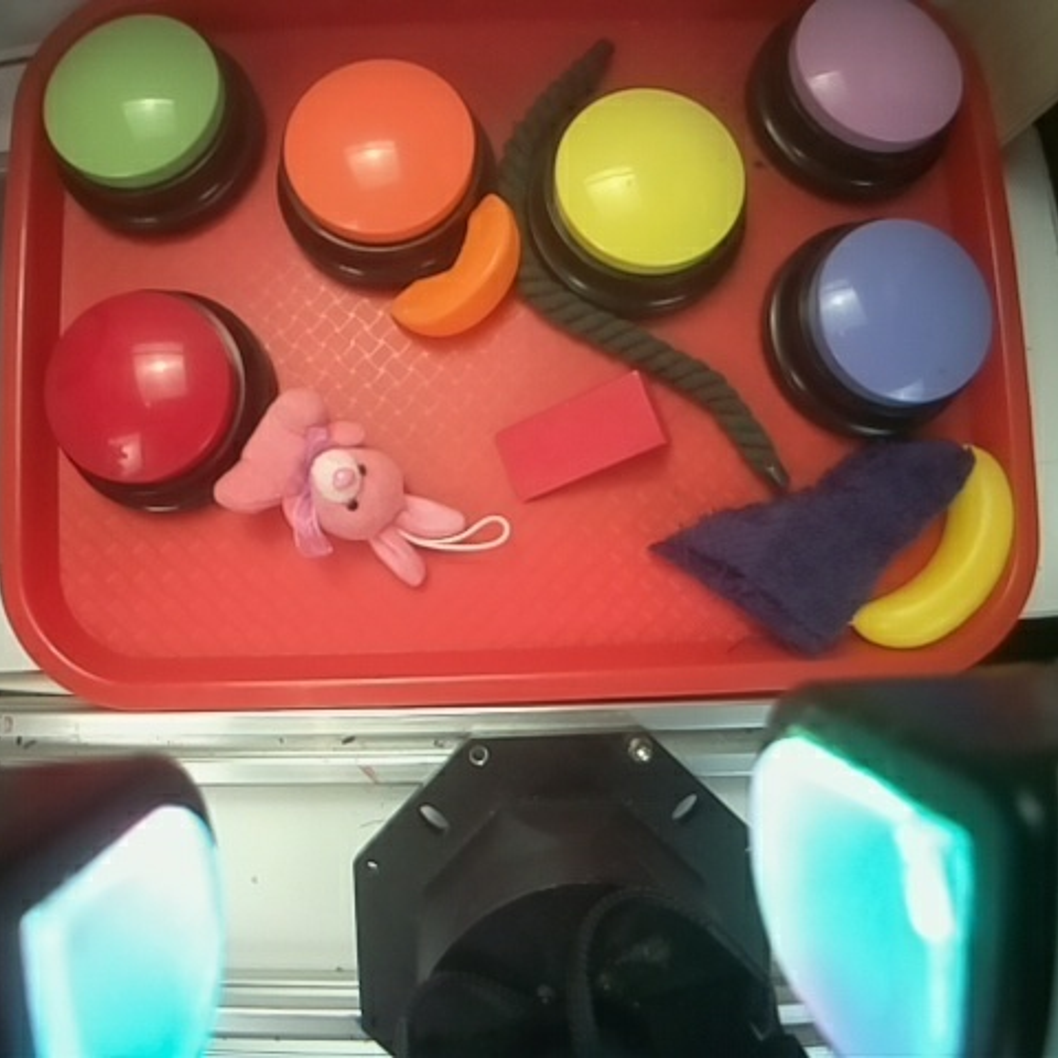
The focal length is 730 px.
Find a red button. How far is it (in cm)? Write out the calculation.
Pixel: (139, 386)
Edge pixels: (141, 292), (141, 483)
Size in the image = 483 − 292 = 191 px
Real size ≈ 6.9 cm
Distance = focal length × real size ÷ size in the image = 730 × 6.9 ÷ 191 = 26.4 cm
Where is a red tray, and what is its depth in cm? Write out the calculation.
Pixel: (148, 611)
Edge pixels: (3, 354), (1023, 354)
Size in the image = 1023 − 3 = 1020 px
Real size ≈ 41.0 cm
Distance = focal length × real size ÷ size in the image = 730 × 41.0 ÷ 1020 = 29.3 cm
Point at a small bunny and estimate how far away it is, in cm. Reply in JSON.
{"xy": [305, 463], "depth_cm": 26.0}
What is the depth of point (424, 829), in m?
0.272
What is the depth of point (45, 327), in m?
0.281
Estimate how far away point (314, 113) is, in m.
0.258
